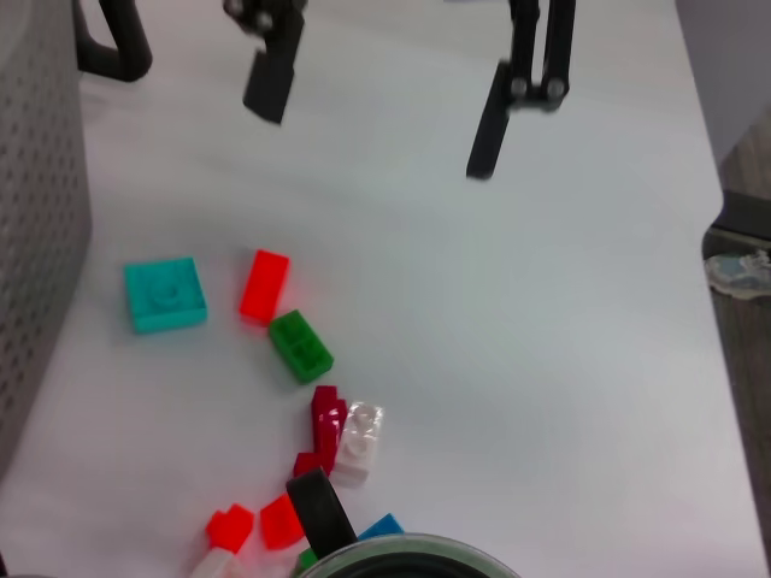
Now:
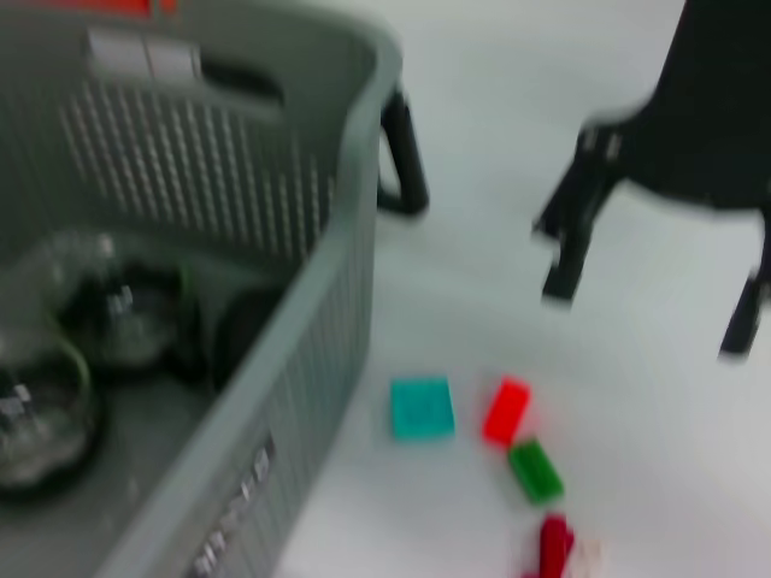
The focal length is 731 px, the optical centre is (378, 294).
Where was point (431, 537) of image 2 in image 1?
[189, 434]
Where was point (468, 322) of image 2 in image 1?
[212, 198]
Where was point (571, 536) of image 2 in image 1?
[344, 406]
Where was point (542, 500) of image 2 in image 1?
[311, 375]
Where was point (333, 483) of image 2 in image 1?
[58, 392]
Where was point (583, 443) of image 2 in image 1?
[349, 313]
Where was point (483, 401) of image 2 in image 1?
[238, 281]
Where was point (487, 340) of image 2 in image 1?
[236, 216]
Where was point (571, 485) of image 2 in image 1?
[340, 356]
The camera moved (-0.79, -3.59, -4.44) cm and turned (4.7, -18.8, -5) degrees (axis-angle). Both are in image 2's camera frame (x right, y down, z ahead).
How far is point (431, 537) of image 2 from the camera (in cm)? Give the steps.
Match in image 1: (189, 434)
Lens distortion: small
With the camera's turn undone = (189, 434) rotated by (-4.7, 18.8, 5) degrees = (418, 486)
Disparity in y = 486 - 537 = -51 px
Pixels from centre = 486 - 294 = 192 px
Depth = (focal length · move down - pixels from centre · move ahead) / disparity = (731 · (-3.59) - 192 · (-4.44)) / (-51) = (-2624.29 - (-852.48)) / (-51) = -1771.81 / (-51) = 34.7 cm
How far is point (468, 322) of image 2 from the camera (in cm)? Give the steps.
Match in image 1: (212, 198)
Lens distortion: small
With the camera's turn undone = (212, 198) rotated by (-4.7, 18.8, 5) degrees = (461, 257)
Disparity in y = 257 - 322 = -65 px
Pixels from centre = 257 - 294 = -37 px
Depth = (focal length · move down - pixels from centre · move ahead) / disparity = (731 · (-3.59) - (-37) · (-4.44)) / (-65) = (-2624.29 - 164.28) / (-65) = -2788.57 / (-65) = 42.9 cm
